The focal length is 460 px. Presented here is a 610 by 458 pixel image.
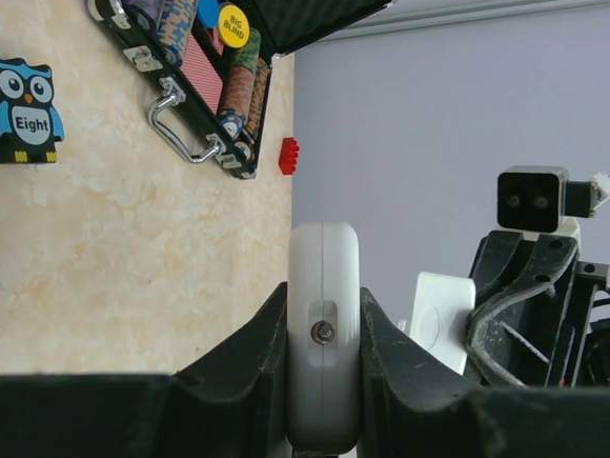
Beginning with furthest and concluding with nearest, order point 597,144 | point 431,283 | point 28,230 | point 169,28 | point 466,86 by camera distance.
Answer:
point 466,86
point 597,144
point 169,28
point 28,230
point 431,283

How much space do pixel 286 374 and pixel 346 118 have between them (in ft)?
2.90

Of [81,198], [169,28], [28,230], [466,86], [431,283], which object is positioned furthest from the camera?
[466,86]

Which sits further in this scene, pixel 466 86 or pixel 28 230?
pixel 466 86

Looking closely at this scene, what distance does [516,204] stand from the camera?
309 millimetres

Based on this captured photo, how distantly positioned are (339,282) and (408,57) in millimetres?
916

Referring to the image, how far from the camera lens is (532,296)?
0.773ft

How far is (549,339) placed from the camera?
0.800 feet

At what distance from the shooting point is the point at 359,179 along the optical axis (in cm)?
90.9

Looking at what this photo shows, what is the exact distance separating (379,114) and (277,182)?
10.60 inches

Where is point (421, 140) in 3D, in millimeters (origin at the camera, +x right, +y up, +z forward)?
(228, 173, 884)

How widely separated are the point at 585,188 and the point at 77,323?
0.39m

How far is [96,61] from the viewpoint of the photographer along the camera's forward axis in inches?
15.85

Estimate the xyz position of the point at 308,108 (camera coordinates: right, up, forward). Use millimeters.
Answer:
(9, 254, 969)

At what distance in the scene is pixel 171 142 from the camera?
1.630 ft

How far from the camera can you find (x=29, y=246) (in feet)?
1.10

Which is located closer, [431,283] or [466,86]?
[431,283]

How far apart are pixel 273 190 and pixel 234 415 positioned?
75.6 cm

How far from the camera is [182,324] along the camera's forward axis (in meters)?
0.52

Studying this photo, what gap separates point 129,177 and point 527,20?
81.0 cm

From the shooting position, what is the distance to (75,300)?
37.2 centimetres

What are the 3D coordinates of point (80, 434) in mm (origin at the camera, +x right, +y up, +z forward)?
(-16, -15, 33)

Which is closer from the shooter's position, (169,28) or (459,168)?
(169,28)
